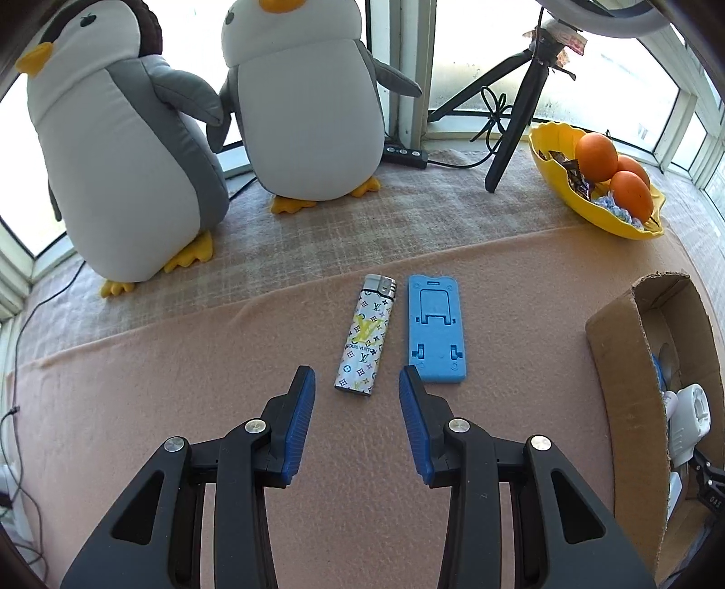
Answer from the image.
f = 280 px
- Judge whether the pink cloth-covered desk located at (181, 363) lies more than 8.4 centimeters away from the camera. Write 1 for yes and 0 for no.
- 1
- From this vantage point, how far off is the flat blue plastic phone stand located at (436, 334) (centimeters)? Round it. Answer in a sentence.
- From where the picture was taken, the flat blue plastic phone stand located at (436, 334) is about 17 centimeters away.
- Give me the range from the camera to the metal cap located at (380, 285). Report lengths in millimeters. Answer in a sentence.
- Looking through the camera, the metal cap located at (380, 285) is about 190 millimeters away.
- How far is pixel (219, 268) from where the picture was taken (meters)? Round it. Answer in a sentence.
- In this image, the depth of pixel (219, 268) is roughly 0.22 meters.
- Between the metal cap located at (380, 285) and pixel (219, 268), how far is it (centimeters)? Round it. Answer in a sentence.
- Between pixel (219, 268) and the metal cap located at (380, 285), the distance is 14 centimeters.
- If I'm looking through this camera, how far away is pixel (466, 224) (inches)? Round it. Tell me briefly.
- The distance from the camera to pixel (466, 224) is 9 inches.
